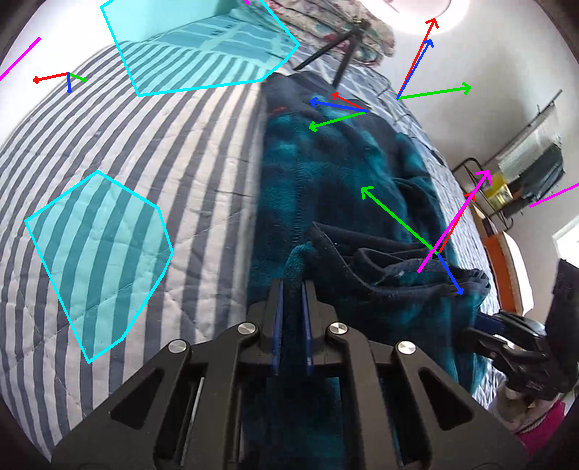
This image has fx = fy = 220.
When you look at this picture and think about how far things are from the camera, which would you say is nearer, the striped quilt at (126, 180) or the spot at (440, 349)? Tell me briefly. The spot at (440, 349), by the look of it.
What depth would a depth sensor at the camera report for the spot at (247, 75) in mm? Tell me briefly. Looks like 300mm.
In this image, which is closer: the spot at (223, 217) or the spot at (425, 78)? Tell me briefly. the spot at (223, 217)
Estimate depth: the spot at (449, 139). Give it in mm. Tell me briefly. I'd say 1654mm.
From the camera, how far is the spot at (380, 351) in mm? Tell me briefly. The spot at (380, 351) sits about 68mm away.
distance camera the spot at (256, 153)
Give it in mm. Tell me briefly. Its depth is about 222mm.
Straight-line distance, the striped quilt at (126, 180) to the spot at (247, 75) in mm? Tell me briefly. Somewhere around 274mm.
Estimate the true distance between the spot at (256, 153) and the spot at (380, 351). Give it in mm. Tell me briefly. Somewhere around 210mm.
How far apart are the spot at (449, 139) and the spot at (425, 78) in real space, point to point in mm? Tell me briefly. Roughly 743mm.
